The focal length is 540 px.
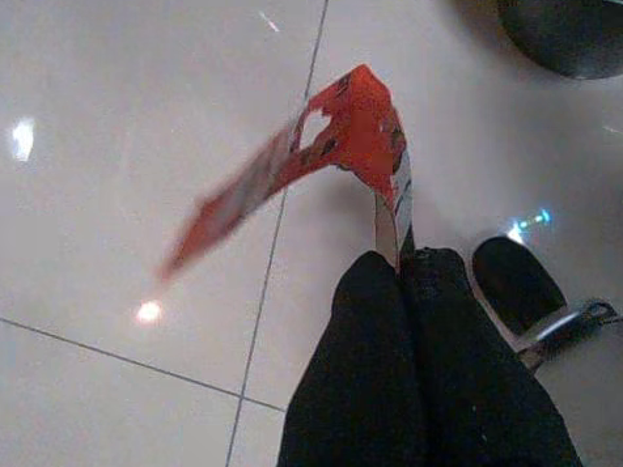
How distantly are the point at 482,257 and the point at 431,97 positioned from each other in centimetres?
19.1

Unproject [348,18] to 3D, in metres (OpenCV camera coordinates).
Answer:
(0.045, -0.253, 0.622)

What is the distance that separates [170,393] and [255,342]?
0.446 ft

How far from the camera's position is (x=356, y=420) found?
0.194 ft

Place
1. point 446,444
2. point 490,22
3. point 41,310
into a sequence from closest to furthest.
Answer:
1. point 446,444
2. point 490,22
3. point 41,310

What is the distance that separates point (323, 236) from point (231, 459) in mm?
308

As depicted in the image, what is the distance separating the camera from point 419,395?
0.062 meters

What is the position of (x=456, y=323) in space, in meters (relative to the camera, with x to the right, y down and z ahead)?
(0.019, 0.012, 0.067)

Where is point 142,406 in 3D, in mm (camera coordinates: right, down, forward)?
(-217, 223, 702)

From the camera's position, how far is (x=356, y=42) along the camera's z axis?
621 millimetres

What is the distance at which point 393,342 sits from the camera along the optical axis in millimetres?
69

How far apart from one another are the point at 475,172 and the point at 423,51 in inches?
5.95

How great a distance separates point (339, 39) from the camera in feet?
2.052

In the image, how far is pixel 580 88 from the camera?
0.559 m

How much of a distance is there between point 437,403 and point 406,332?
1.2 cm

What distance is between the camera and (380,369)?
0.065 metres

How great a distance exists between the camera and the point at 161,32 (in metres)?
0.679

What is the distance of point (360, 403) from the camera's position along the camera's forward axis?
6.1cm

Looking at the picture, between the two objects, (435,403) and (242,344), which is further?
(242,344)

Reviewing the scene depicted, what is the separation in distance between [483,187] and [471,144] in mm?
51

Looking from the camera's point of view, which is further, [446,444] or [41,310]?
[41,310]

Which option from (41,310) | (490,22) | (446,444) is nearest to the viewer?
(446,444)
